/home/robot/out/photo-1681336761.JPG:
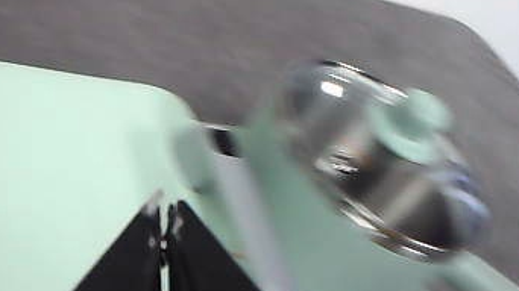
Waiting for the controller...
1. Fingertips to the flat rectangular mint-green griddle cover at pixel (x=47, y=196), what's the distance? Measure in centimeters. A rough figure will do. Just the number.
25
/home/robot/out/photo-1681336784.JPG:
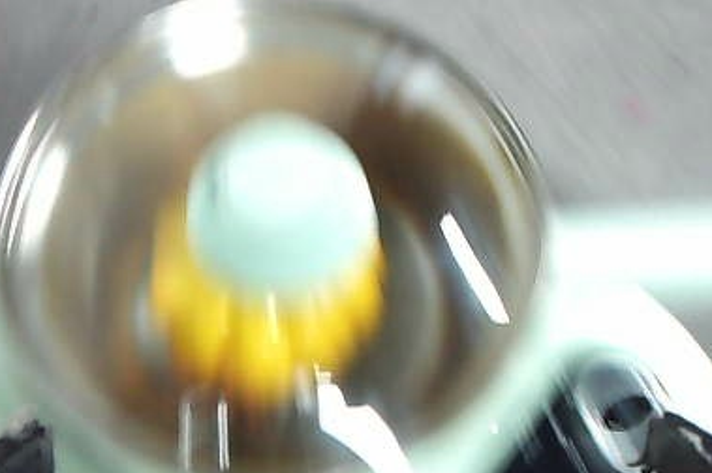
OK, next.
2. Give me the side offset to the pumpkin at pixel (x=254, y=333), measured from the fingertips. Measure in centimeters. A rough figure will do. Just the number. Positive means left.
3
